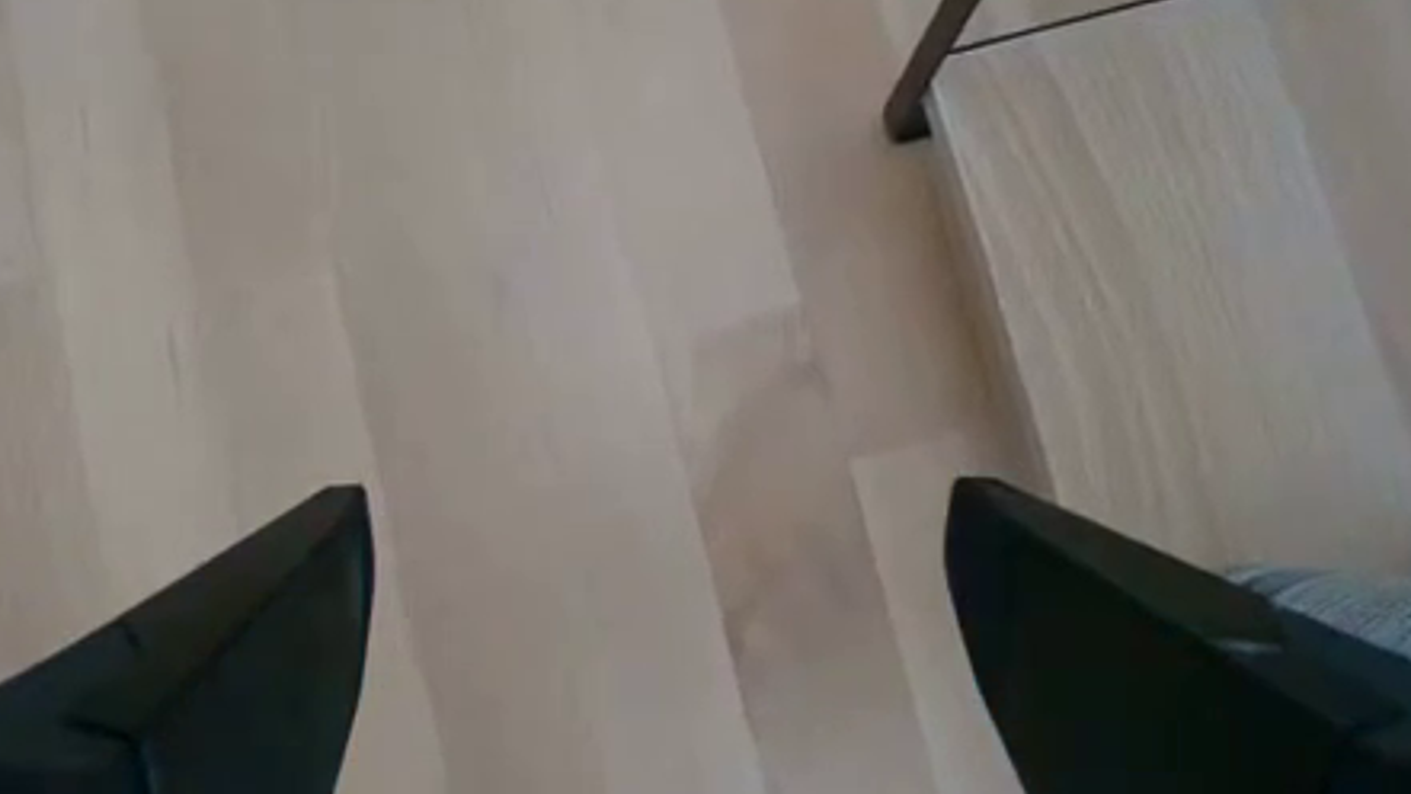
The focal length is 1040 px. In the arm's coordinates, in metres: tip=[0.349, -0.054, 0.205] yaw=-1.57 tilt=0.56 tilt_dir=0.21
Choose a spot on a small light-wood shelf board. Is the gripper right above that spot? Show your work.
Small light-wood shelf board: at (1271, 155)
Where the gripper would land: (686, 569)
Gap right in the image ≈ 0.153 m
Gap up in the image ≈ 0.104 m
Image right, in the arm's axes = (cos(yaw), sin(yaw)) = (cos(-1.57), sin(-1.57)) = (0.001, -1.000)
Image up, in the arm's axes = (-sin(yaw), cos(yaw)) = (1.000, 0.001)
Move = gap right × image right + gap up × image up = 0.153 × (0.001, -1.000) + 0.104 × (1.000, 0.001) = (0.104, -0.153) m
Target = tip + move = (0.349, -0.054) + (0.104, -0.153) = (0.453, -0.207) m
Distance to move = √(0.104² + (-0.153)²) = 0.185 m
Lined up (within 0.02 m)? 0.185 ≥ 0.02, so no
